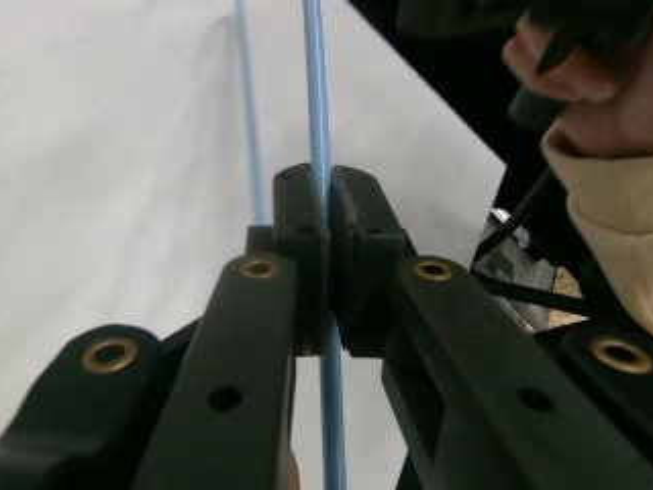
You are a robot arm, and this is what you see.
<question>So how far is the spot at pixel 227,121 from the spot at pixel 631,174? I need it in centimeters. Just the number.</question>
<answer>23.7</answer>
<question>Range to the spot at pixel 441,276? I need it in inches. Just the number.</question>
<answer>2.9</answer>
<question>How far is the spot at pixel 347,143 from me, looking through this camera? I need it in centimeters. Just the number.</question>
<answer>32.8</answer>
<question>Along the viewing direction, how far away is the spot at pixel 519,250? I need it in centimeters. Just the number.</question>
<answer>169.7</answer>
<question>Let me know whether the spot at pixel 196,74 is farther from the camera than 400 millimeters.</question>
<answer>Nope</answer>
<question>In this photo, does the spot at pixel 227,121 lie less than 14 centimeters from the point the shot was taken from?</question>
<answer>Nope</answer>
